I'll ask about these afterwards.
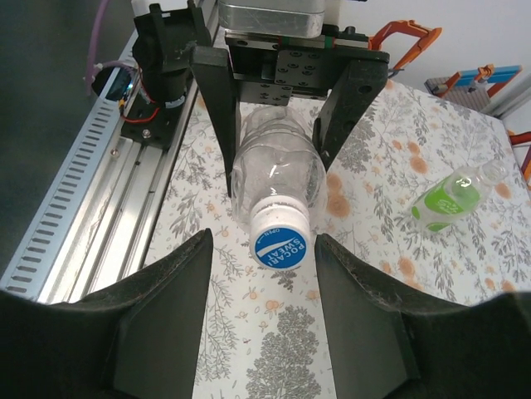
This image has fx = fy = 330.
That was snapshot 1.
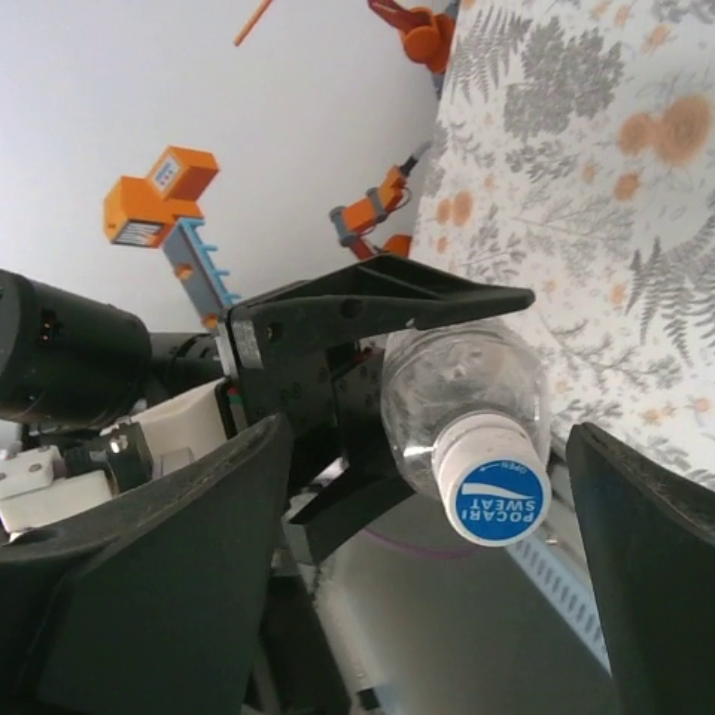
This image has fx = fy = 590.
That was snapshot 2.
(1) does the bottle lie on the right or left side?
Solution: right
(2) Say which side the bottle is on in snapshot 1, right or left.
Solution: right
